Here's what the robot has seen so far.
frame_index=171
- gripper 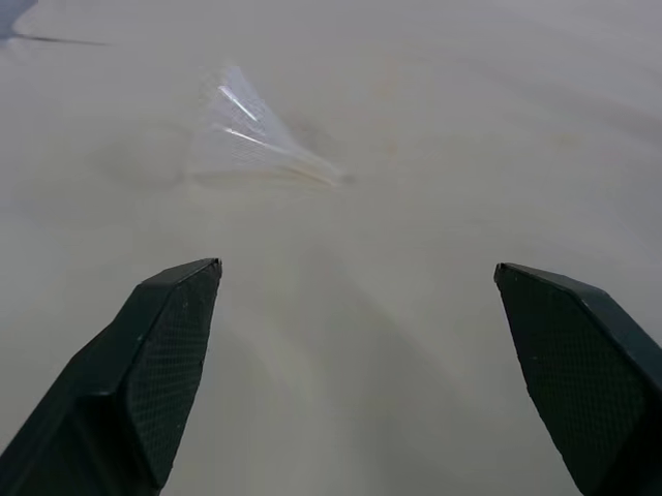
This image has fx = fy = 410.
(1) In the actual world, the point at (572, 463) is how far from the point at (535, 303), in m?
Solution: 0.030 metres
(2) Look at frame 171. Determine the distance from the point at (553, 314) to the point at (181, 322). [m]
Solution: 0.070 metres
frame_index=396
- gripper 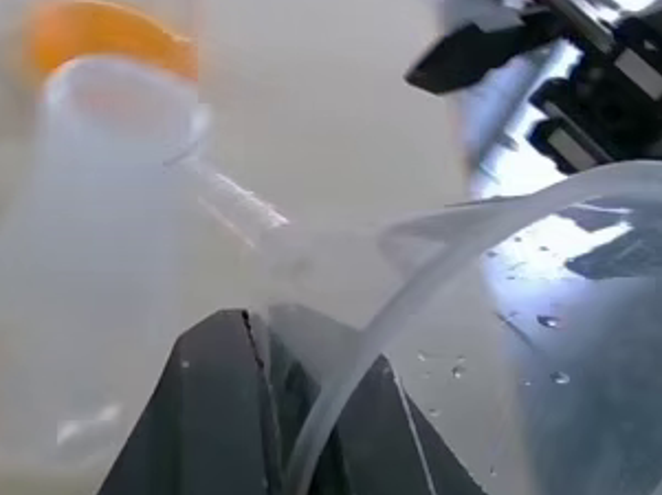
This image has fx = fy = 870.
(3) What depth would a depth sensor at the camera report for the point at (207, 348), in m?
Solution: 0.078 metres
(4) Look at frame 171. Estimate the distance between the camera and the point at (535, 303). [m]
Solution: 0.084 metres
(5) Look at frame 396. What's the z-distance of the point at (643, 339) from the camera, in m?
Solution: 0.134 metres
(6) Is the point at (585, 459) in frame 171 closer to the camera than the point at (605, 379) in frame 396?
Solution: yes
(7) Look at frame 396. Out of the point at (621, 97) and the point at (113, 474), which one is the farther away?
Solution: the point at (621, 97)
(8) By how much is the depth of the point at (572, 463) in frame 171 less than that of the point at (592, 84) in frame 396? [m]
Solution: 0.305 metres
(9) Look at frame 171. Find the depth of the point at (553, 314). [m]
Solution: 0.077 metres
